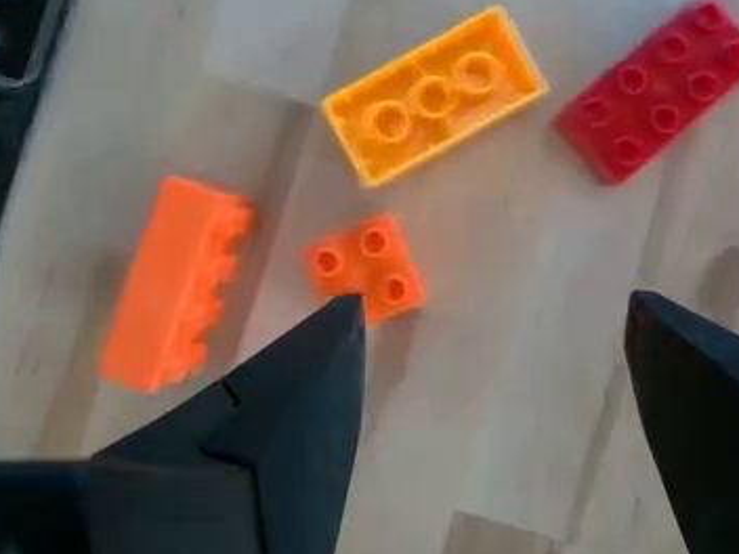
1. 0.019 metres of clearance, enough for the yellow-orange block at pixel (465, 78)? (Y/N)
N
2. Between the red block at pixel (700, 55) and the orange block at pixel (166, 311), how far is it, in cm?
I'd say 18.4 centimetres.
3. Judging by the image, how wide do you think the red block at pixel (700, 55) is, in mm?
I'd say 29 millimetres.
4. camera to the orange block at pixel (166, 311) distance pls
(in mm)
203 millimetres.
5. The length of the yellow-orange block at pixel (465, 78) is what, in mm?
I'd put the yellow-orange block at pixel (465, 78) at 65 millimetres.
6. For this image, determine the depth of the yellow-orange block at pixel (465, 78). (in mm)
Depth: 218 millimetres.
